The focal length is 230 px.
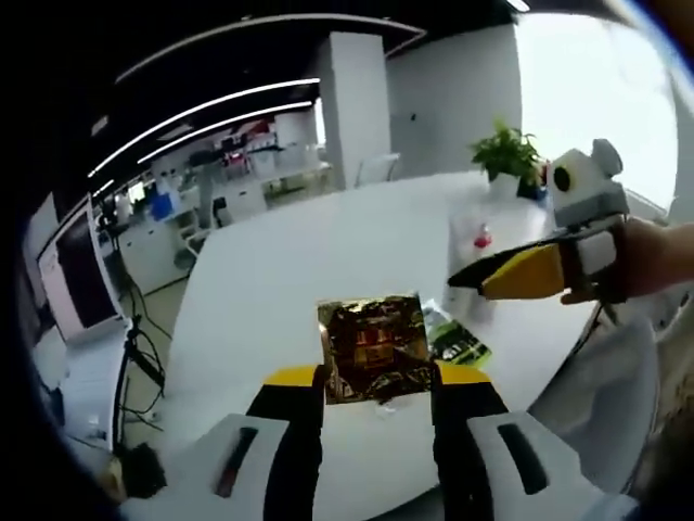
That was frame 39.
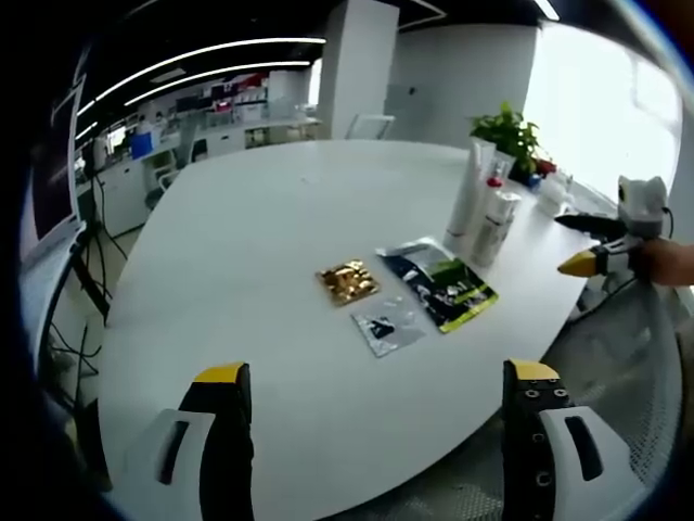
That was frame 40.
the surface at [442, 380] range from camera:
20.2 cm
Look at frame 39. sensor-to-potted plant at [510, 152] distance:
80.8 cm
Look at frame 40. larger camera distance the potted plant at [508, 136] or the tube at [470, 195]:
the potted plant
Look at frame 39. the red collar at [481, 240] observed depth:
35.2 cm
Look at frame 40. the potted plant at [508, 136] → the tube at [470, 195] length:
83.3 cm
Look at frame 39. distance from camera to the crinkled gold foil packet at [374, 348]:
12.8 cm
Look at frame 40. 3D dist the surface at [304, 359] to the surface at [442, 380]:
13.9 cm
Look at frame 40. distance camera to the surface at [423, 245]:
37.4 cm
